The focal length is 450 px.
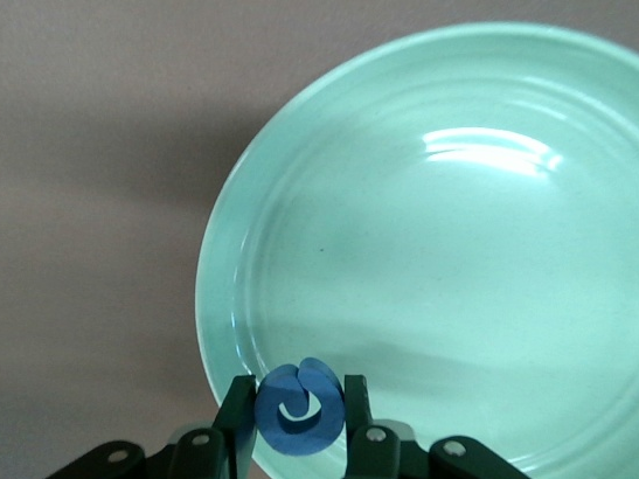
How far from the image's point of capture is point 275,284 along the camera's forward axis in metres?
0.182

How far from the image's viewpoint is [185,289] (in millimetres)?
189

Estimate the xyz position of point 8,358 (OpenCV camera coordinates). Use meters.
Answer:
(-0.139, 0.053, 0.204)

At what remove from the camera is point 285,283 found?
18.2cm

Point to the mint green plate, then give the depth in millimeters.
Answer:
(478,280), 175 millimeters

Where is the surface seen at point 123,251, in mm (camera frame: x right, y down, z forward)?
(-81, 5, 188)

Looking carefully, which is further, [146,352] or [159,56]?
[146,352]

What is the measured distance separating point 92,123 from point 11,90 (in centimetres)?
3.4

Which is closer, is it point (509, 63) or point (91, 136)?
point (509, 63)

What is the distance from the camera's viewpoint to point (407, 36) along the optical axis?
0.526 feet

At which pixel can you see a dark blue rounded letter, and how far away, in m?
[299, 409], 0.141 m

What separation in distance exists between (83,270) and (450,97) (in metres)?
0.162

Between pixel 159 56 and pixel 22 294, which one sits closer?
pixel 159 56

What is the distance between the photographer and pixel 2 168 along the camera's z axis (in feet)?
0.601

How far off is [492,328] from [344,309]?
60 millimetres

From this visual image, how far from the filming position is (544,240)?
169 mm

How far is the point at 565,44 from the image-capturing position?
13.4 centimetres

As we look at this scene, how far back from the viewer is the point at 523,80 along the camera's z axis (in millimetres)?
150

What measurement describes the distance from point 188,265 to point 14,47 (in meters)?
0.105
